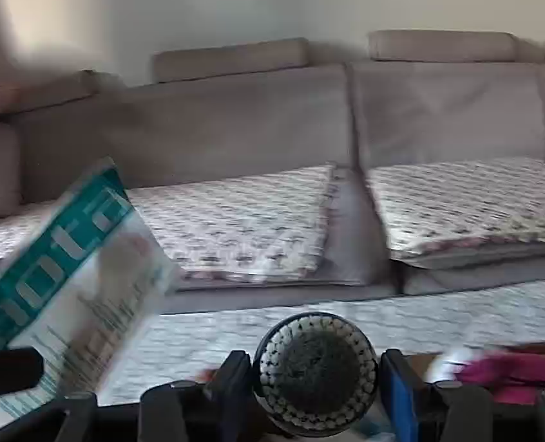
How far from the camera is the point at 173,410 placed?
0.08 metres

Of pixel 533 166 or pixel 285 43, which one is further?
pixel 285 43

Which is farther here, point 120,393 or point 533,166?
point 533,166

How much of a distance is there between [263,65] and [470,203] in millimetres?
732

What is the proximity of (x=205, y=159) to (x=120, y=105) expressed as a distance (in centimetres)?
31.5

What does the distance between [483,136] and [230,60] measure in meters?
0.77

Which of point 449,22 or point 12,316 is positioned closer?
point 12,316

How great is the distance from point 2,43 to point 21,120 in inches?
12.53

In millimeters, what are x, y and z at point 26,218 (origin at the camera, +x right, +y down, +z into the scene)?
(-655, -17, 1160)

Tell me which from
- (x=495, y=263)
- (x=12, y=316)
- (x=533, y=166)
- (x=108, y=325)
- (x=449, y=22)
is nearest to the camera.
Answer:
(x=12, y=316)

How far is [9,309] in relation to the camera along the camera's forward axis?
0.466 ft

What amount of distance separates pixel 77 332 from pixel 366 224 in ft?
2.50

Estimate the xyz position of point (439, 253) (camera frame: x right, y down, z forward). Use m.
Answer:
(0.286, 0.054, 0.791)

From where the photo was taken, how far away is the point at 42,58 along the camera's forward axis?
1.41 metres

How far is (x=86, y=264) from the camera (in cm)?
16.0

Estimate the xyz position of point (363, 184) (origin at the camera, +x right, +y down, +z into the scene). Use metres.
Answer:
(0.216, -0.089, 1.132)

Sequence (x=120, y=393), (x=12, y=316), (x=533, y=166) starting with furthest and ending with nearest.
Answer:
(x=533, y=166) > (x=120, y=393) > (x=12, y=316)

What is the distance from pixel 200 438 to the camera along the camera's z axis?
8.4 cm

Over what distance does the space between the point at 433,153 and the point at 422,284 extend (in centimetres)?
62.2

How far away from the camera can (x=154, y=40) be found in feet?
4.53

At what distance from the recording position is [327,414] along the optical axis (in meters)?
0.11

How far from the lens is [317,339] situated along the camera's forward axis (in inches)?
4.45

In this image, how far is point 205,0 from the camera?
133.8cm
